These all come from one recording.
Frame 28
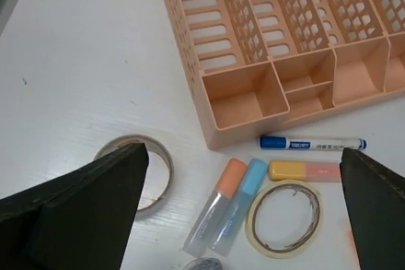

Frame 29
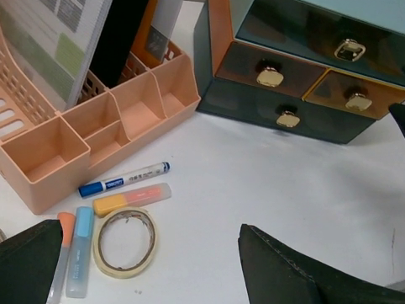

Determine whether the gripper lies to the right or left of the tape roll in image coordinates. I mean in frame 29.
Right
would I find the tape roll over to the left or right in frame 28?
Right
